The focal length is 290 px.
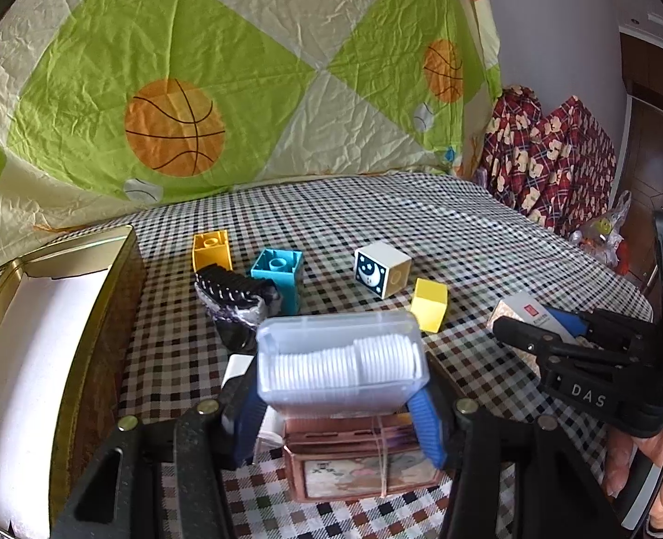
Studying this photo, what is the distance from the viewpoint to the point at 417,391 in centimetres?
8.3

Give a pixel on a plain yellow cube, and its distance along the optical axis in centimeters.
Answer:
(430, 303), 19.3 centimeters

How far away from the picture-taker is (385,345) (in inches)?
3.21

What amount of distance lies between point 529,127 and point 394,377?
93.1 centimetres

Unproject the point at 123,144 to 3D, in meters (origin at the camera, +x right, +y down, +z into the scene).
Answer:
(-0.302, -0.185, 0.302)

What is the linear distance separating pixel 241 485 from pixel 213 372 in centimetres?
7.8

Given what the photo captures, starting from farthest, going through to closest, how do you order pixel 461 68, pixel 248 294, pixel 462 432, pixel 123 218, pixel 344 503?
pixel 461 68 > pixel 123 218 > pixel 248 294 > pixel 344 503 > pixel 462 432

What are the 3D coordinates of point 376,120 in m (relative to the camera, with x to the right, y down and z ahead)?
(0.084, -0.288, 0.490)

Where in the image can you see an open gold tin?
[89,297]

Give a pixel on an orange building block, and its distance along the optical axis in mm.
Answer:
(211, 249), 218 mm

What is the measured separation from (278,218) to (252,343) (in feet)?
0.75

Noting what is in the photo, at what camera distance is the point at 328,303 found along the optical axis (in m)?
0.23

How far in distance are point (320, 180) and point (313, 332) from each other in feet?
1.54

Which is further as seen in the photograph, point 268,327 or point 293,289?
point 293,289

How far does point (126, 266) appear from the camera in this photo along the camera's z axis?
199mm

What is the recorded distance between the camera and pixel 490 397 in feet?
0.50

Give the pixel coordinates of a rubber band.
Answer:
(383, 462)

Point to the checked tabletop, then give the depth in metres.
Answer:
[391,222], 0.378 metres

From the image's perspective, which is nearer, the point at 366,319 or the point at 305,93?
the point at 366,319

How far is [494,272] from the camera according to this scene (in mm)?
283

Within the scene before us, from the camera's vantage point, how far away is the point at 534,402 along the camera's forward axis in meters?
0.14

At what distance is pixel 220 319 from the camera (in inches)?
7.36

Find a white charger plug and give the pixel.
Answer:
(238, 366)
